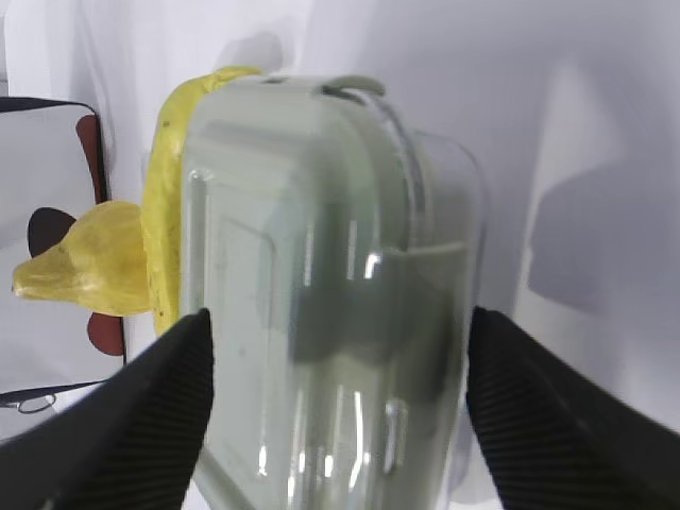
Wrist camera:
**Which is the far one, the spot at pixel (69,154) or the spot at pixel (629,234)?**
the spot at pixel (69,154)

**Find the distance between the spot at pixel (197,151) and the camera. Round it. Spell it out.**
fifteen centimetres

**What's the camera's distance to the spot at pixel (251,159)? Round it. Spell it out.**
thirteen centimetres

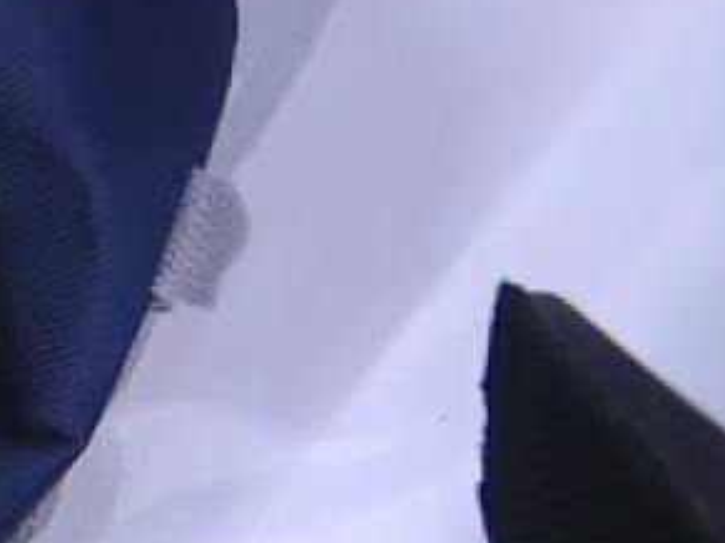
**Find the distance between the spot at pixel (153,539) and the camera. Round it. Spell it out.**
twenty-nine centimetres

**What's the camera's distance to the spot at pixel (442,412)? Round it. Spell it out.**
thirty centimetres

